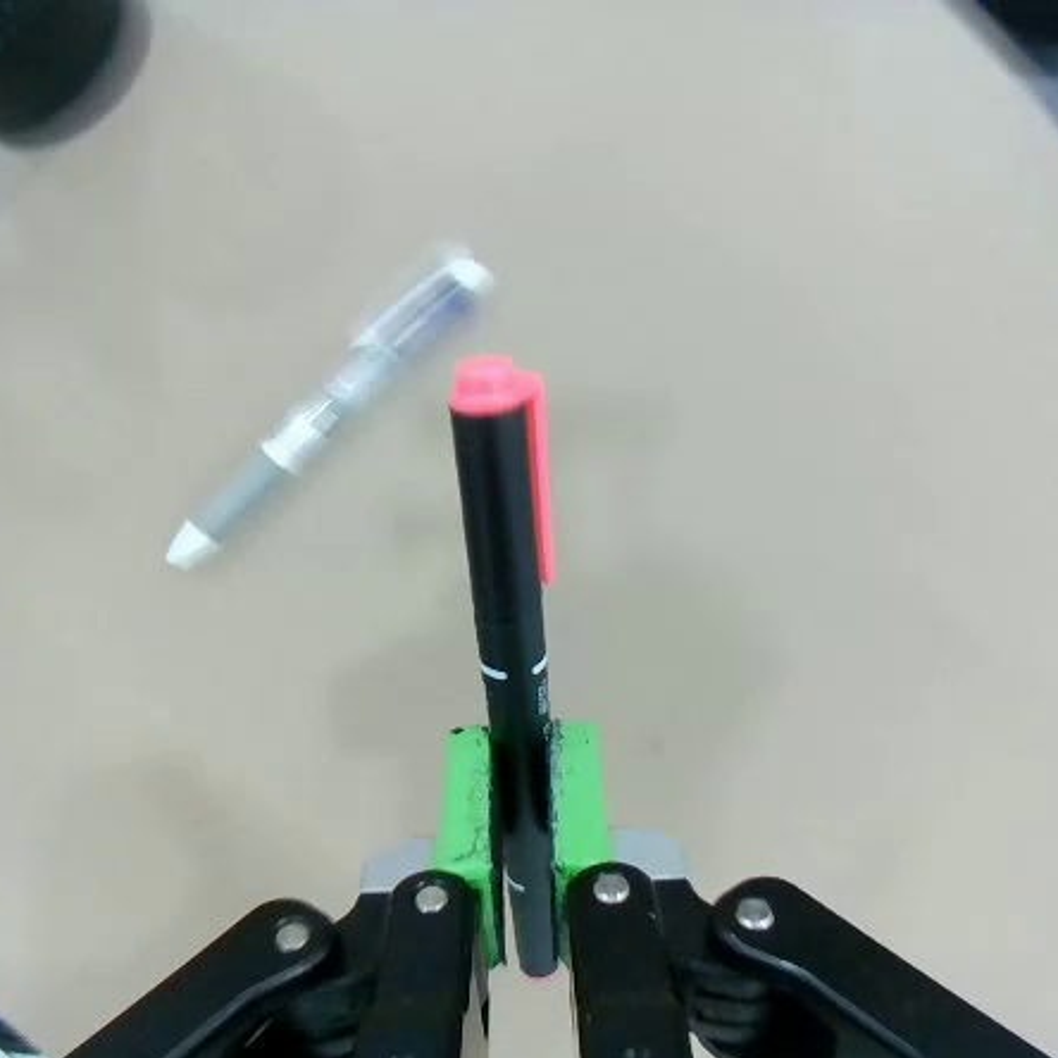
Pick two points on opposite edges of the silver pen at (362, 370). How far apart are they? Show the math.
True size ≈ 14.3 cm
Endpoints: (167, 557), (476, 262)
Size in the image = √((476 - 167)² + (557 - 262)²) = 427 px
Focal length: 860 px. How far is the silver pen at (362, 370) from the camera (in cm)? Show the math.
Depth = focal length · true size / size in the image = 860 · 14.3 / 427 = 28.8 cm
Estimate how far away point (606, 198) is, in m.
0.27
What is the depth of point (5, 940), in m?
0.30
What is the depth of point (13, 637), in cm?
28.1
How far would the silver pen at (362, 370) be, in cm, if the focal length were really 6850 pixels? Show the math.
Depth = focal length · true size / size in the image = 6850 · 14.3 / 427 = 229.4 cm
